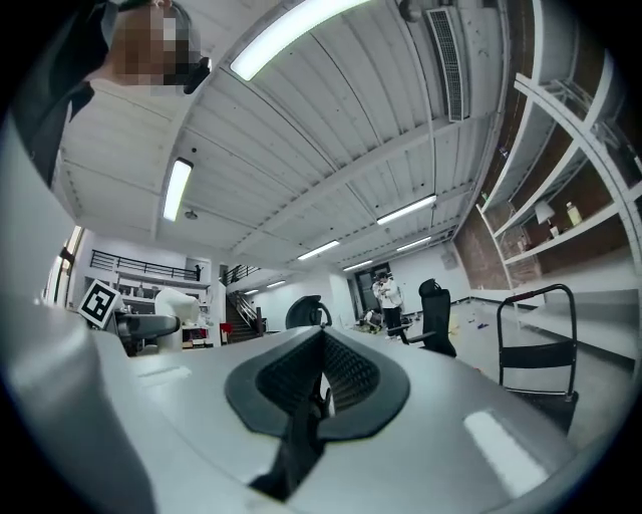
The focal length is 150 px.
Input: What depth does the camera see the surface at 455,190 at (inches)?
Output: approximately 102.6 inches
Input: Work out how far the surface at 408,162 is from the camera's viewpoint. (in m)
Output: approximately 1.943 metres
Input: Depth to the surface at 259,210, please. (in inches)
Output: approximately 94.7 inches
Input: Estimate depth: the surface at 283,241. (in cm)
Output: approximately 355.9 centimetres
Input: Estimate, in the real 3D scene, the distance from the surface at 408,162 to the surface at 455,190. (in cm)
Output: approximately 175.6 centimetres
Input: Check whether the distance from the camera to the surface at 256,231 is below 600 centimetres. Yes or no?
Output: yes
